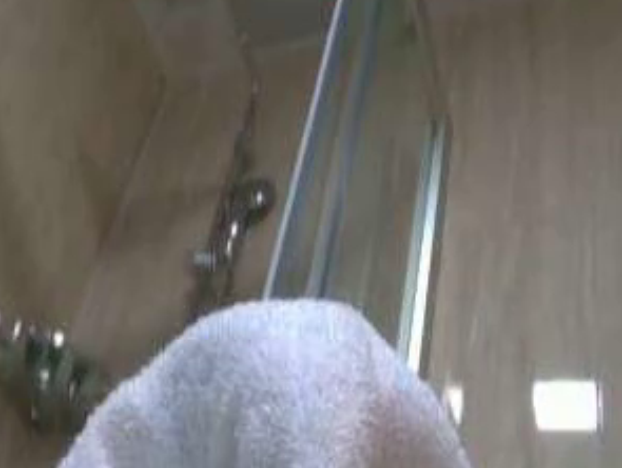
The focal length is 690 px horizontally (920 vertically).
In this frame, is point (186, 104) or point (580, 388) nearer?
point (580, 388)

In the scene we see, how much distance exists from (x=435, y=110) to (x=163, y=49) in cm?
76.8

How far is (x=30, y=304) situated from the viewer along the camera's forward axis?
136.8 cm

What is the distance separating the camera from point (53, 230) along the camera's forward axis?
4.717 feet

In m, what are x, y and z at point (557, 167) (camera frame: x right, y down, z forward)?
(0.429, -0.084, 1.248)

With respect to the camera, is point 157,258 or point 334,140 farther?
point 157,258

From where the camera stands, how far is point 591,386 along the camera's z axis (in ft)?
3.37

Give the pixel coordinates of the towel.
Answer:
(207, 456)

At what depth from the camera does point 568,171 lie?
4.042 ft

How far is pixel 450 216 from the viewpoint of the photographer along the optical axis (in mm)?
1275

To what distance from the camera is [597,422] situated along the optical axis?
3.280ft

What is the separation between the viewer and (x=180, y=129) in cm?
170.5

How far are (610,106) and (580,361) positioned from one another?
40.2 cm

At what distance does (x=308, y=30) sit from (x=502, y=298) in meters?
0.74

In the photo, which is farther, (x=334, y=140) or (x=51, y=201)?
(x=51, y=201)

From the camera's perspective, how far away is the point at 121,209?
162.4cm

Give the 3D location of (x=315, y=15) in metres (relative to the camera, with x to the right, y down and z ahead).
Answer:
(0.006, -0.371, 1.617)

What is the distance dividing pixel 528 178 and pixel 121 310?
2.742ft
